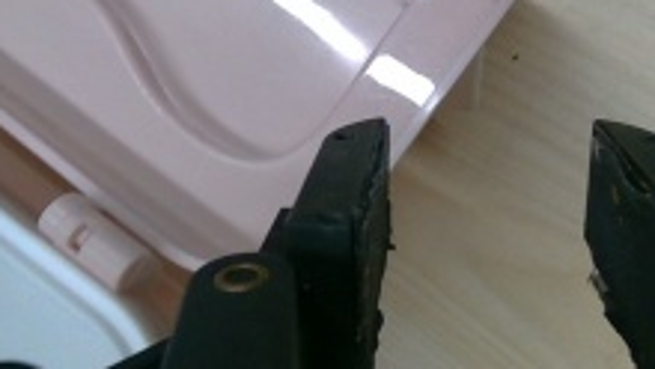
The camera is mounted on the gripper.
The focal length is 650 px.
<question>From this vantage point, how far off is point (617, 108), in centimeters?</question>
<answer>22.3 cm</answer>
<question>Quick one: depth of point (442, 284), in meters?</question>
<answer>0.235 m</answer>
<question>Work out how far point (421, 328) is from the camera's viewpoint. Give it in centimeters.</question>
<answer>23.6 cm</answer>
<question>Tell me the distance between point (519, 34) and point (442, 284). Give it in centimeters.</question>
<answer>9.8 cm</answer>
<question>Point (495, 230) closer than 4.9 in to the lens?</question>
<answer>nope</answer>
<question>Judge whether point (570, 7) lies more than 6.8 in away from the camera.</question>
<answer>yep</answer>
